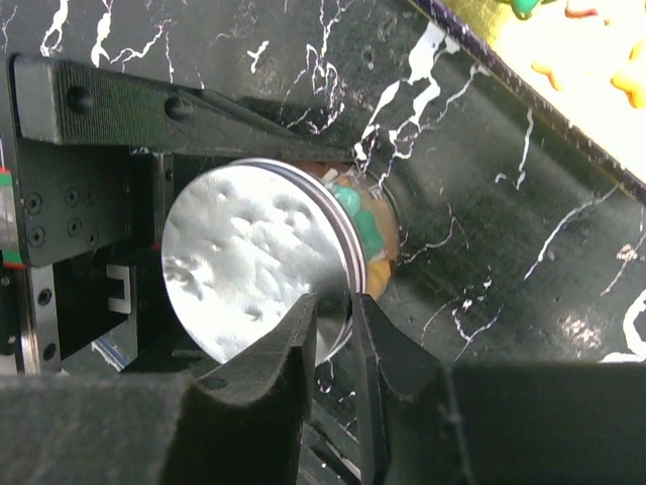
Prompt: What's the additional depth of the spot at pixel <219, 106> compared with the spot at pixel <299, 321>?
Response: About 75 millimeters.

Prompt: What's the additional depth of the spot at pixel <249, 84> compared with the spot at pixel <566, 292>?
Response: About 40 millimeters.

Prompt: What's the additional depth of the spot at pixel <245, 247> compared with the spot at pixel <102, 109>?
Response: About 29 millimeters.

Prompt: Is the separation between the spot at pixel <585, 204> and the camera under 80 millimeters? Write 1 for yes and 0 for no.
Response: 0

Prompt: what is distance between the spot at pixel <249, 84> and the spot at pixel <566, 292>
Response: About 174 millimeters.

Prompt: distance the spot at pixel <585, 204> and the spot at pixel <219, 106>
Response: About 160 millimeters.

